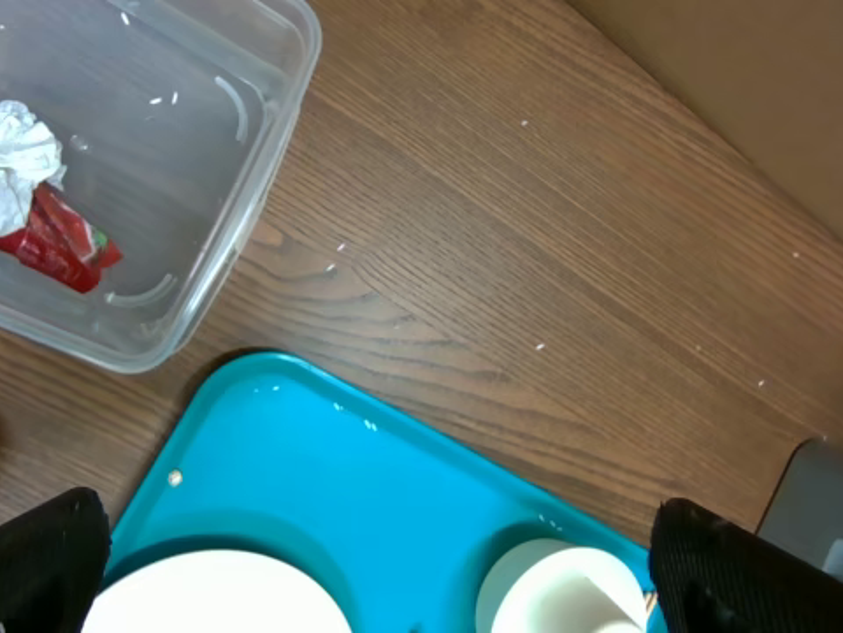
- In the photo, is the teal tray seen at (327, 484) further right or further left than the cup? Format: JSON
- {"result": "left"}
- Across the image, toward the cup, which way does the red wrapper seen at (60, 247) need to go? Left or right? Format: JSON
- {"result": "right"}
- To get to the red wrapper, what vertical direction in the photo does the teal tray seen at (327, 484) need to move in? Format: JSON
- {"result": "up"}
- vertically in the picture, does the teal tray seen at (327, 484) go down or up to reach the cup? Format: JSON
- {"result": "down"}
